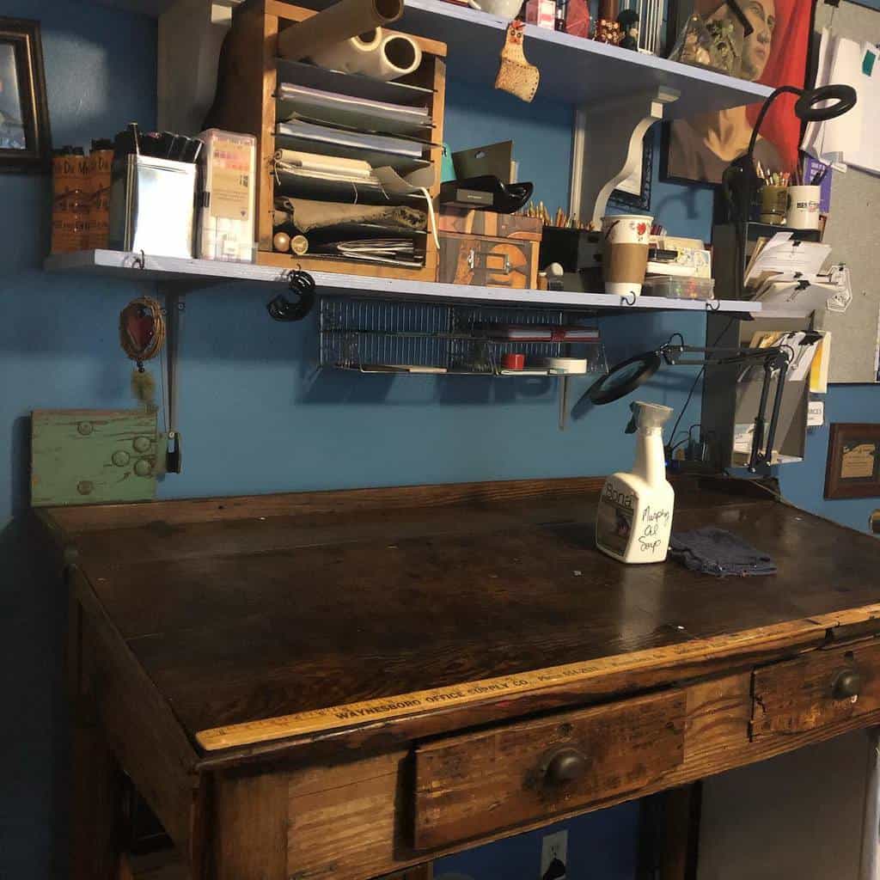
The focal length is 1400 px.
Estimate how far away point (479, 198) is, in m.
2.452
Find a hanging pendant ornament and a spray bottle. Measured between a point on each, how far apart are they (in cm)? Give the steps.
Hanging pendant ornament: at (143, 344), depth ≈ 237.5 cm
Spray bottle: at (638, 496), depth ≈ 234.6 cm
Gap across the image ≈ 87.2 cm
Depth gap = 237.5 − 234.6 = 2.9 cm
Total distance = √(gap across the image² + depth gap²) = √(87.2² + 2.9²) = 87.2 cm
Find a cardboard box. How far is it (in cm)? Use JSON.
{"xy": [489, 223], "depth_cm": 249.4}
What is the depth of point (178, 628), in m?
1.959
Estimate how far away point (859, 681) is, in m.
2.213
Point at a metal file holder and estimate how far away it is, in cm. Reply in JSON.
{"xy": [438, 336], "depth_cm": 267.1}
